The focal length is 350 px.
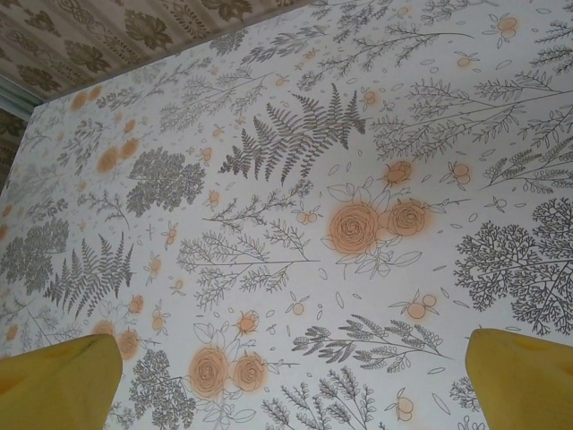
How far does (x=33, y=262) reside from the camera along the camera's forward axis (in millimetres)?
476

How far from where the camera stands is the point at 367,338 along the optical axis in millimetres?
247

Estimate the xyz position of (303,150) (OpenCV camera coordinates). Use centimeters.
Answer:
(1.4, -6.0, 32.7)

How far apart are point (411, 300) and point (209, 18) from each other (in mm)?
444

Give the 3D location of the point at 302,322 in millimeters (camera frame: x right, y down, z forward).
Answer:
(10, 84, 273)

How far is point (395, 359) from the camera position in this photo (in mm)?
234

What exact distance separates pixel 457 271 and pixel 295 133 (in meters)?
0.191

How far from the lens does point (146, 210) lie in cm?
40.2

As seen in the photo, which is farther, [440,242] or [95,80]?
[95,80]

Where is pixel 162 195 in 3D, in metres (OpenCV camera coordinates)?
(-0.144, -0.022, 0.398)

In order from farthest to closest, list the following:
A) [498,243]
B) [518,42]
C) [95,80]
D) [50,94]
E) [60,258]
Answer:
1. [50,94]
2. [95,80]
3. [60,258]
4. [518,42]
5. [498,243]

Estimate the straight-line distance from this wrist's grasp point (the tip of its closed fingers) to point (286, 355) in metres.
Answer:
0.191

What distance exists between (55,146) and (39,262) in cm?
20.0

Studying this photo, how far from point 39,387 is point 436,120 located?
11.40 inches

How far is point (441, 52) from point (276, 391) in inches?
12.12

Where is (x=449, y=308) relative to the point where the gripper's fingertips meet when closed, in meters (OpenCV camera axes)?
(0.105, 0.026, 0.136)

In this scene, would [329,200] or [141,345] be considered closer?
[329,200]

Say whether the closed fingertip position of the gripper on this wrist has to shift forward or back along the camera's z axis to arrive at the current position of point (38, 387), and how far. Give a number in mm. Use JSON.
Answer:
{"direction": "back", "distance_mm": 28}

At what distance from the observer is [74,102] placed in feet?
1.901

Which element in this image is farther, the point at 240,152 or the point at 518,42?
the point at 240,152

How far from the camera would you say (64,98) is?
603 millimetres

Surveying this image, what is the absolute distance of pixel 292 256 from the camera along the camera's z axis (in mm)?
296

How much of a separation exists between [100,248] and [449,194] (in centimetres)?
38.5

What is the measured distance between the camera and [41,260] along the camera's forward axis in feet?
1.533

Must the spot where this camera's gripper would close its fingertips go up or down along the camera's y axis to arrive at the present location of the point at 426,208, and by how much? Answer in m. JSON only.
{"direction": "up", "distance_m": 0.040}

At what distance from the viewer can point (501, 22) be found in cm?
28.0

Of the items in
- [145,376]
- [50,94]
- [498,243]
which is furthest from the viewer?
[50,94]
